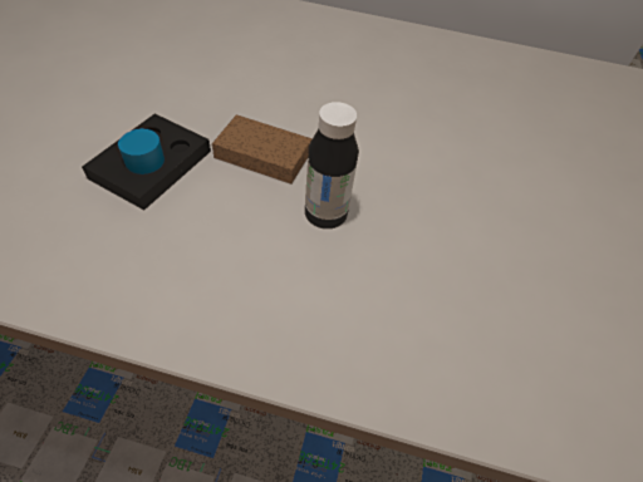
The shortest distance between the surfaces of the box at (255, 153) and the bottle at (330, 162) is 29 mm.
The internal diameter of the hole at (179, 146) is 20 mm.
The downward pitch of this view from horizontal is 53°.
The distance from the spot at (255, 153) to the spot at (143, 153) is 108 mm.
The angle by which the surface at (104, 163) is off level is 0°.
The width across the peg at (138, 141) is 38 mm.
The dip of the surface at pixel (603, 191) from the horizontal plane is 0°.
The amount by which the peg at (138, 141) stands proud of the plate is 25 mm.
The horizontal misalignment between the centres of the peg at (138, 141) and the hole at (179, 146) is 39 mm.
